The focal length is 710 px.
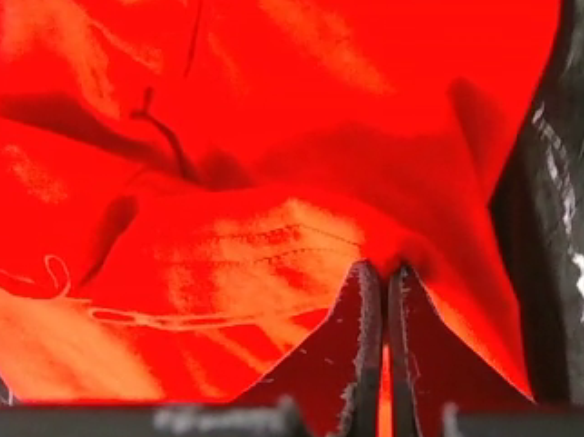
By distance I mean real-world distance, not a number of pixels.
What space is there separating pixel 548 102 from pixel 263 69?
76mm

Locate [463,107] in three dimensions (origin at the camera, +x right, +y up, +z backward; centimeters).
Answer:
(4.3, 2.8, -17.4)

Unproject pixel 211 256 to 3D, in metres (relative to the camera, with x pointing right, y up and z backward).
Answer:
(-0.020, -0.010, -0.192)

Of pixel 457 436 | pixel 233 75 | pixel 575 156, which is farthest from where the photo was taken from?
pixel 233 75

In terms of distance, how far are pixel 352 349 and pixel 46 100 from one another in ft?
0.584

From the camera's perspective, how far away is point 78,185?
8.78 inches

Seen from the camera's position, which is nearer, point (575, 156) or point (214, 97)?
point (575, 156)

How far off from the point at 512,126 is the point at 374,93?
0.118 ft

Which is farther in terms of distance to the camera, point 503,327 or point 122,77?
point 122,77

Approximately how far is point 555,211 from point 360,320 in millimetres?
94

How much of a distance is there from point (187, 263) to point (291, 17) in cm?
7.1

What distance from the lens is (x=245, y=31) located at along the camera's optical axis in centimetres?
19.2

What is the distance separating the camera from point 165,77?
8.50 inches

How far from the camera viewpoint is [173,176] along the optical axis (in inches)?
8.80

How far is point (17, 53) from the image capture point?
23.9 centimetres

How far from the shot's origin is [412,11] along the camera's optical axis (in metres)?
0.169

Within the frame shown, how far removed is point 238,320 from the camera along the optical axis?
193 millimetres

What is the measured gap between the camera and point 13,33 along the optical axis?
0.237m

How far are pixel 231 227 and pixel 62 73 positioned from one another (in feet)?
0.285

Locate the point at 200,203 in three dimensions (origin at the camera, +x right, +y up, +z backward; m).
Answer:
(-0.024, 0.004, -0.199)

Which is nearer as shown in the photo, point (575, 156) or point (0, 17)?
point (575, 156)

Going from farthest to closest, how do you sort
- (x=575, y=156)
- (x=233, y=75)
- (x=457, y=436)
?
(x=233, y=75)
(x=575, y=156)
(x=457, y=436)

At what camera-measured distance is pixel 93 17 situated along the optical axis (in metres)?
0.216
